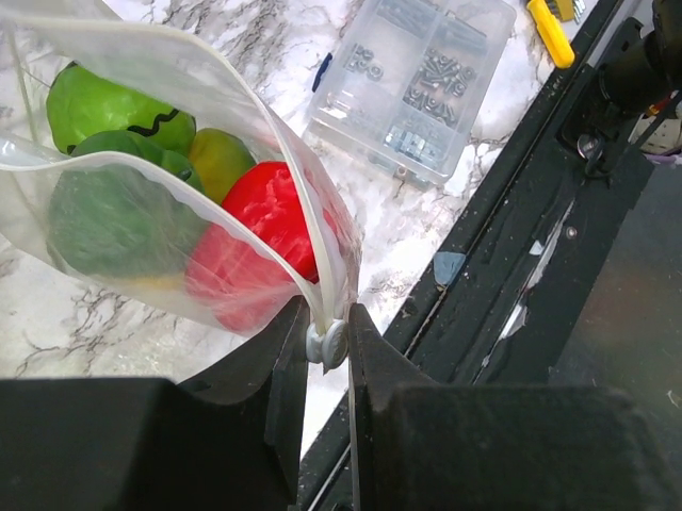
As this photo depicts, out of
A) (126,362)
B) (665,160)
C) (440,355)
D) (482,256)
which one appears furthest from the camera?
(665,160)

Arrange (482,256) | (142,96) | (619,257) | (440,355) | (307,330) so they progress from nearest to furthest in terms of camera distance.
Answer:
(307,330), (142,96), (440,355), (482,256), (619,257)

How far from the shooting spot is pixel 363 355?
9.3 cm

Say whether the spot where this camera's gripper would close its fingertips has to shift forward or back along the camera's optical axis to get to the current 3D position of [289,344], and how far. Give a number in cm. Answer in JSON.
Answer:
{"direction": "back", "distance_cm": 4.9}

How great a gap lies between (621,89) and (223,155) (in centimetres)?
41.8

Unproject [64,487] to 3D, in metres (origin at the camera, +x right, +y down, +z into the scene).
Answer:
(-0.020, 0.016, 0.029)

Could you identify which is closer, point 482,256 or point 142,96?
point 142,96

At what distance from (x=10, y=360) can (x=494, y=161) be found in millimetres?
445

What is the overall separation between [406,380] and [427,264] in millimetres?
310

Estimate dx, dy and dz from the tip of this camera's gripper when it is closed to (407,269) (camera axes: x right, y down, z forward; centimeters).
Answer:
(6.4, -1.0, 22.7)

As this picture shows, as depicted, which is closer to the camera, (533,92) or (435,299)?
(435,299)

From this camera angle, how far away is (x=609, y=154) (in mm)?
440

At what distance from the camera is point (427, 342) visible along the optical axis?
1.212 feet

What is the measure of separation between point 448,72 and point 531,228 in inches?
6.92

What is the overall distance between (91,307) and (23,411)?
0.328 m

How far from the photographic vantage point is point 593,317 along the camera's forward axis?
1.335 feet

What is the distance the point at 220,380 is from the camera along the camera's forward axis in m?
0.077

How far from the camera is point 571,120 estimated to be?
1.437 feet

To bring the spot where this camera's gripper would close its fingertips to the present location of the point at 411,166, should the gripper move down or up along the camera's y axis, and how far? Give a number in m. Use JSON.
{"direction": "up", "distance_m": 0.105}

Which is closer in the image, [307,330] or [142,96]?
[307,330]

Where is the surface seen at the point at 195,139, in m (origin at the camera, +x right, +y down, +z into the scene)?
(-0.090, -0.073, 0.253)

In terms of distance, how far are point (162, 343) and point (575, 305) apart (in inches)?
14.87

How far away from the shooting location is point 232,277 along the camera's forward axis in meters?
0.185

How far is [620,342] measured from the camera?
40.8 cm

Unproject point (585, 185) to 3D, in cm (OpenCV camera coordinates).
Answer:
(25.3, -7.8, 43.3)

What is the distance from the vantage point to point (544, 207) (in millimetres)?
420

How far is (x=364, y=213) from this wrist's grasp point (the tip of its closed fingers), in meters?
0.235
